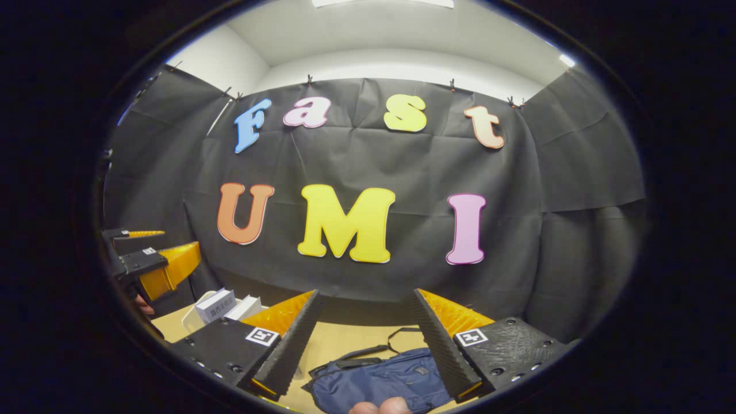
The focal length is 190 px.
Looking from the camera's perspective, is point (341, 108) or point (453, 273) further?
point (341, 108)

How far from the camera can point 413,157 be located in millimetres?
688

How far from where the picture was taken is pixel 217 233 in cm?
72.4

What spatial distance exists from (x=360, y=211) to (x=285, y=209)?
1.003ft

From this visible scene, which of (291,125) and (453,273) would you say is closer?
(453,273)

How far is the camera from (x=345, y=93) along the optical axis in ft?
2.37

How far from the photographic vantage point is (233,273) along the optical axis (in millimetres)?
706

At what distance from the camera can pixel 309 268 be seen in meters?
0.69

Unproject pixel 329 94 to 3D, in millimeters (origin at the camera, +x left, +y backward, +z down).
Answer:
(176, -734, -754)

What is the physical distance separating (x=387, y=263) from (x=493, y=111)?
1.04 meters

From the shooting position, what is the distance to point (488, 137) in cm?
66.0

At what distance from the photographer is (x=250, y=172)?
73.4cm

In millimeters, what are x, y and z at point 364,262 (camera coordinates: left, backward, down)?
(0, -675, 153)

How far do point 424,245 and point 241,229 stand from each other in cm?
76.9

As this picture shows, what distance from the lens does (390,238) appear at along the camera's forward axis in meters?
0.67

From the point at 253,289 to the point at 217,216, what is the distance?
0.44 m

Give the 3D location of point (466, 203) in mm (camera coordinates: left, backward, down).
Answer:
(-390, -651, -93)

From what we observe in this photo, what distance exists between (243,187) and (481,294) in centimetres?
116.6

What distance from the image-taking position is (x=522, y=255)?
0.60 metres

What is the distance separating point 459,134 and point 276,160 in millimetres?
822
